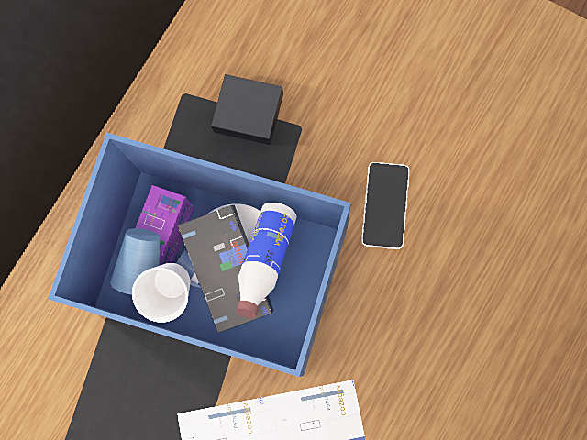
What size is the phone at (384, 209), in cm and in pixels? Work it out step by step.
Real size ~ 14.8 cm
Opposite edges: (381, 248), (389, 163)
Size in pixels = sqrt((389 - 381)**2 + (248 - 163)**2) = 85 px
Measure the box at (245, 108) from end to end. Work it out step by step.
Real size ~ 10.6 cm
Opposite edges: (217, 102), (277, 116)
Size in pixels = sqrt((277 - 217)**2 + (116 - 102)**2) = 62 px
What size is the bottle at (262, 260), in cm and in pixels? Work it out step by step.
Real size ~ 17.9 cm
Opposite edges: (244, 317), (282, 204)
Size in pixels = sqrt((282 - 244)**2 + (317 - 204)**2) = 119 px
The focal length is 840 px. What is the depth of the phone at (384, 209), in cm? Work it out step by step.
Distance from the camera = focal length * real size / size in pixels = 840 * 14.8 / 85 = 146.3 cm
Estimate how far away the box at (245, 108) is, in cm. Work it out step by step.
Distance from the camera = focal length * real size / size in pixels = 840 * 10.6 / 62 = 143.6 cm
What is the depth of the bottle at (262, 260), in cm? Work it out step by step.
Distance from the camera = focal length * real size / size in pixels = 840 * 17.9 / 119 = 126.4 cm
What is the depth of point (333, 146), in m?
1.470
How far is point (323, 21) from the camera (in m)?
1.511
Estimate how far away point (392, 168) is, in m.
1.450
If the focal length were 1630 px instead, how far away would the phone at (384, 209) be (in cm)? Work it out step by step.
Distance from the camera = focal length * real size / size in pixels = 1630 * 14.8 / 85 = 283.8 cm
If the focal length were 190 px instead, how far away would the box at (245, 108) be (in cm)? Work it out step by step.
Distance from the camera = focal length * real size / size in pixels = 190 * 10.6 / 62 = 32.5 cm
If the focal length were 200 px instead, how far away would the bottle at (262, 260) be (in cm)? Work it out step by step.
Distance from the camera = focal length * real size / size in pixels = 200 * 17.9 / 119 = 30.1 cm
